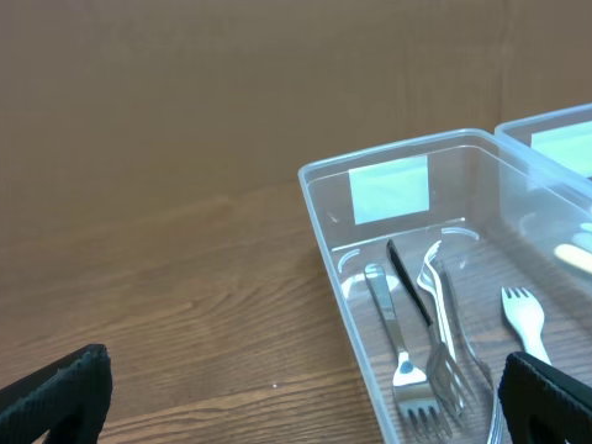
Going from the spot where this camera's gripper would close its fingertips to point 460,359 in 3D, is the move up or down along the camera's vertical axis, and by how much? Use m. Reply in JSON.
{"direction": "down", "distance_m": 0.065}

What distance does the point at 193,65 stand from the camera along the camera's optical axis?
1.737ft

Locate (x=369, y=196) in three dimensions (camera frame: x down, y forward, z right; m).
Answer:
(-0.026, 0.406, 0.075)

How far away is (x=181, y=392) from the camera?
0.307 m

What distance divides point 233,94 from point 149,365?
36.6 centimetres

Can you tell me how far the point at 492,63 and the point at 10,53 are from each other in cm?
64.2

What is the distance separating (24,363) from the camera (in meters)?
0.375

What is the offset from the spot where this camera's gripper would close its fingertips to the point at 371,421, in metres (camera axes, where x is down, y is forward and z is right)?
(0.095, 0.162, 0.047)

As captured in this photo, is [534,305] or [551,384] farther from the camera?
[534,305]

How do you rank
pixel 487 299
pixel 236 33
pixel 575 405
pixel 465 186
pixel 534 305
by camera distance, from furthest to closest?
pixel 236 33 > pixel 465 186 > pixel 487 299 > pixel 534 305 > pixel 575 405

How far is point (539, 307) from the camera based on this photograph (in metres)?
0.298

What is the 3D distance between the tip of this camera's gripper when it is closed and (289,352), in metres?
0.237

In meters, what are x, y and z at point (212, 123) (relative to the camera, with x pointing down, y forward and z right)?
(-0.138, 0.569, -0.117)

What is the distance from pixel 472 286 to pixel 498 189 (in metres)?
0.102

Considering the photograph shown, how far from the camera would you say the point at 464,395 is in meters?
0.258

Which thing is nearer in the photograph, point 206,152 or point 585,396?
point 585,396

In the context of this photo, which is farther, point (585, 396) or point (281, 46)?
point (281, 46)

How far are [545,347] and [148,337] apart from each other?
1.074 feet

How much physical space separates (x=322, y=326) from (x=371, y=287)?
60 millimetres

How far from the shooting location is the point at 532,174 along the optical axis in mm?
313

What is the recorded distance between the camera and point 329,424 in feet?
0.854

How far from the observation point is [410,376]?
27.3cm

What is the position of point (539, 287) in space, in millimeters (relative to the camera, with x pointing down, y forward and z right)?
(55, 325, 203)

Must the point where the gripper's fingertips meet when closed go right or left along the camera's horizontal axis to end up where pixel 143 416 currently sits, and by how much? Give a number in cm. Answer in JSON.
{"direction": "left", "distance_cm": 11.4}

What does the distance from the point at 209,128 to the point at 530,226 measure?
1.385 ft

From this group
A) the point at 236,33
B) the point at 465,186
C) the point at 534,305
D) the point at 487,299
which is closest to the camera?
the point at 534,305

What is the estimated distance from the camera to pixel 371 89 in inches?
22.42
